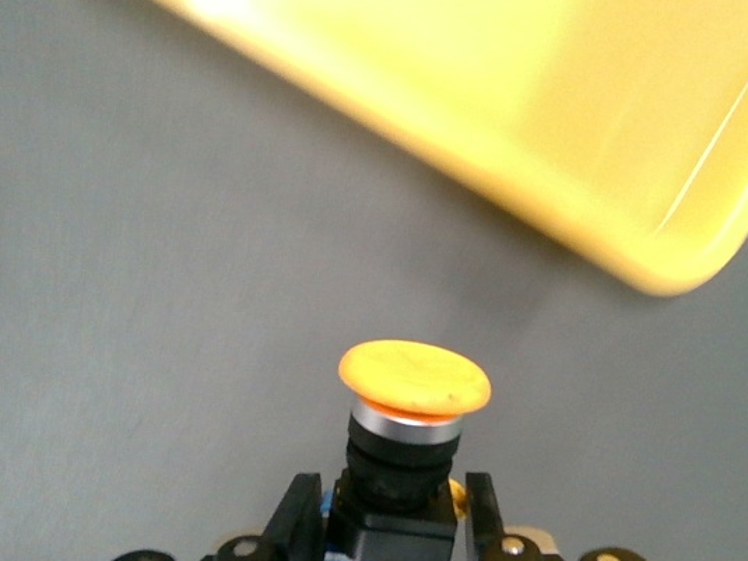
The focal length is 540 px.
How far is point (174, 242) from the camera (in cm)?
23.9
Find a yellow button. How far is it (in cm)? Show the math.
Position in the image: (407, 377)
Edge pixels: (341, 378), (487, 378)
Apparent span = 487 − 341 = 146 px
Physical span ≈ 3.7 cm
Distance = focal length × physical span ÷ apparent span = 540 × 3.7 ÷ 146 = 13.7 cm
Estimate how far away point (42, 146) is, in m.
0.22
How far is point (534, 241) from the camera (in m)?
0.27
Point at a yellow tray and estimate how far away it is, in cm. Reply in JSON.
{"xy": [631, 115], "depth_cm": 25.8}
